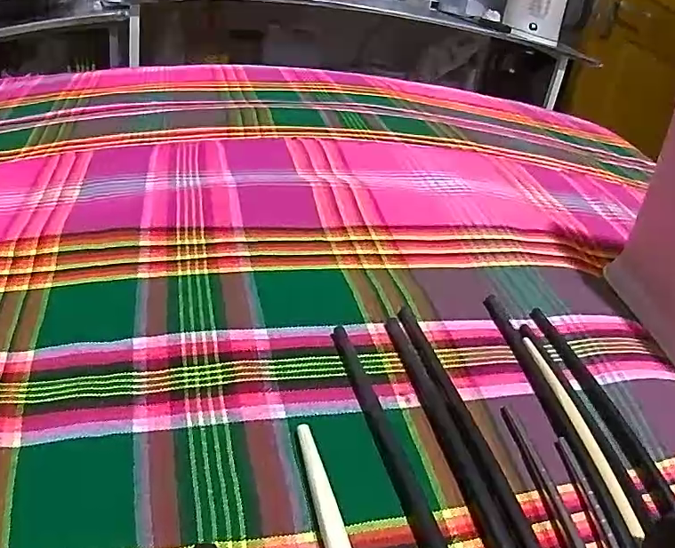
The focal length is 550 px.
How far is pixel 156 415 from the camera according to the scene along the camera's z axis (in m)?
0.15

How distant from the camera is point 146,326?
17.7 centimetres

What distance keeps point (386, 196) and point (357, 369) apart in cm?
13.3

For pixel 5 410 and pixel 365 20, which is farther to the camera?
pixel 365 20

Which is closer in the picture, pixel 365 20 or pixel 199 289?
pixel 199 289

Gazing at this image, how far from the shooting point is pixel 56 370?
6.09 inches

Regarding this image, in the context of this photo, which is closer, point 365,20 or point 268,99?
point 268,99

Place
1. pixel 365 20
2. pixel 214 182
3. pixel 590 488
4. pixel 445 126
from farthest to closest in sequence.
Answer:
pixel 365 20
pixel 445 126
pixel 214 182
pixel 590 488

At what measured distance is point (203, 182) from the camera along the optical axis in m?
0.27

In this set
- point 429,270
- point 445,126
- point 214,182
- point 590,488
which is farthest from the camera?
point 445,126

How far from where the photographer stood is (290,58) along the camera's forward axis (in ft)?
4.75

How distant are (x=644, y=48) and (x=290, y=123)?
1.50 m

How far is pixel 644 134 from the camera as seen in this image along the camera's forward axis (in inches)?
60.66

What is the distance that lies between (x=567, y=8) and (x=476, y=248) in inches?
50.35

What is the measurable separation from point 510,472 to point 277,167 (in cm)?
20.5

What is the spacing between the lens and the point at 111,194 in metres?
0.25

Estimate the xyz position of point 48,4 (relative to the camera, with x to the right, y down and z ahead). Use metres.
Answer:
(-0.568, -0.609, 0.933)

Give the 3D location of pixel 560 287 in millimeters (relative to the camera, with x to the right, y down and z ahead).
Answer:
(104, 2, 243)

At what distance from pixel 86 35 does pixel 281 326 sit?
1105 millimetres

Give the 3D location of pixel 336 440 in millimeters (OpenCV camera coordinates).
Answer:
(0, 47, 151)

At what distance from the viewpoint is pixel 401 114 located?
0.43 metres

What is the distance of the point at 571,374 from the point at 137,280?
0.552 feet

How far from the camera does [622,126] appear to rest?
1.50m
